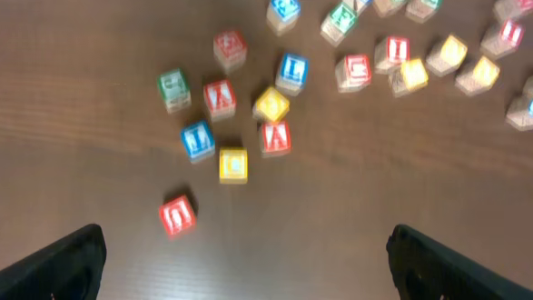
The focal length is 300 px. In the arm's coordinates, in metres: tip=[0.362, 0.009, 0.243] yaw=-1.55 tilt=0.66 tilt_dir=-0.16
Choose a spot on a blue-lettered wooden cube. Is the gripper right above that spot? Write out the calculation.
Blue-lettered wooden cube: at (197, 137)
Going straight down, the gripper lands at: (214, 208)
Error right in the image ≈ -0.020 m
Error up in the image ≈ 0.076 m
Image right, in the arm's axes = (cos(yaw), sin(yaw)) = (cos(-1.55), sin(-1.55)) = (0.021, -1.000)
Image up, in the arm's axes = (-sin(yaw), cos(yaw)) = (1.000, 0.021)
Move = error right × image right + error up × image up = -0.020 × (0.021, -1.000) + 0.076 × (1.000, 0.021) = (0.076, 0.022) m
New position = tip + move = (0.362, 0.009) + (0.076, 0.022) = (0.438, 0.031) m
Distance to move = √(0.076² + 0.022²) = 0.079 m
Lined up (within 0.02 m)? 0.079 ≥ 0.02, so no
